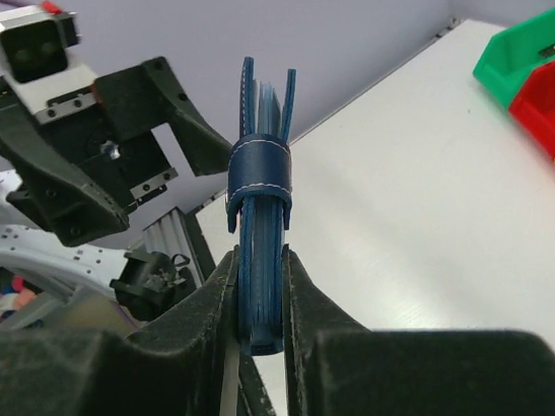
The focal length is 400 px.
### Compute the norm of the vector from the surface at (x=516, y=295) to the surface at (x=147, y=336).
47.8 centimetres

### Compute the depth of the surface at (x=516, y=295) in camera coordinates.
44.4 centimetres

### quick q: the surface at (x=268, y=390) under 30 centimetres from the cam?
no

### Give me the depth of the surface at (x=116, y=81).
30.8 centimetres

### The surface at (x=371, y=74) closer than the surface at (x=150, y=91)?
no

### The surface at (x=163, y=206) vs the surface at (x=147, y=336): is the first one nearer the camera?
no

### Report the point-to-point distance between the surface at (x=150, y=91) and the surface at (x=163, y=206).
58.7 centimetres

